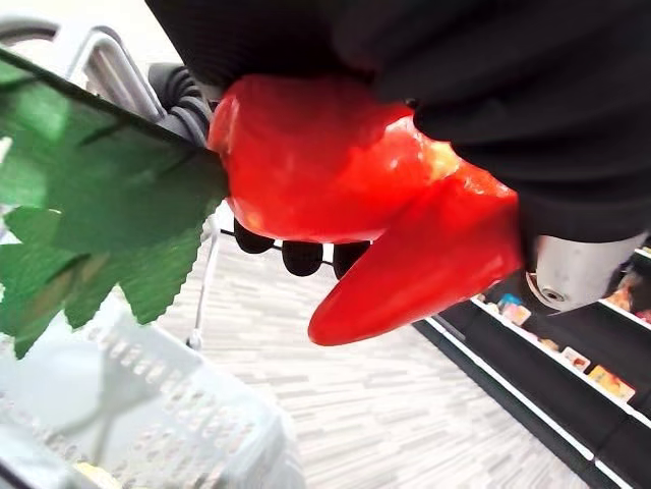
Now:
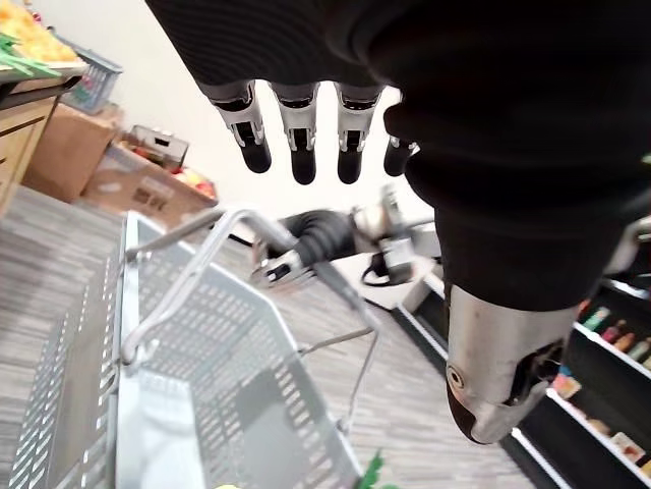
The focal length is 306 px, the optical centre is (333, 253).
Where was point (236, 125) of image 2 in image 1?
moved
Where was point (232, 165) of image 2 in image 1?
hidden
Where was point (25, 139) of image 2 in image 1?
out of view
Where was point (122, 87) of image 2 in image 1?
hidden
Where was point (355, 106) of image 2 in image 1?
moved
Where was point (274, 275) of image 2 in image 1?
moved
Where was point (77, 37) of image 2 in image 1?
out of view
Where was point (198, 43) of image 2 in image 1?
on the gripper
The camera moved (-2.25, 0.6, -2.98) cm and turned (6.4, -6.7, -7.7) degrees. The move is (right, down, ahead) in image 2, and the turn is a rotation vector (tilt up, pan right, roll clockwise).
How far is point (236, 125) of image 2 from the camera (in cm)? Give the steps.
In image 1: it moved, so can't triangulate
Estimated depth ≈ 14.6 cm
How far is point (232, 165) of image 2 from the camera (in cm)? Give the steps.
In image 1: hidden, so can't triangulate
Estimated depth ≈ 215.5 cm
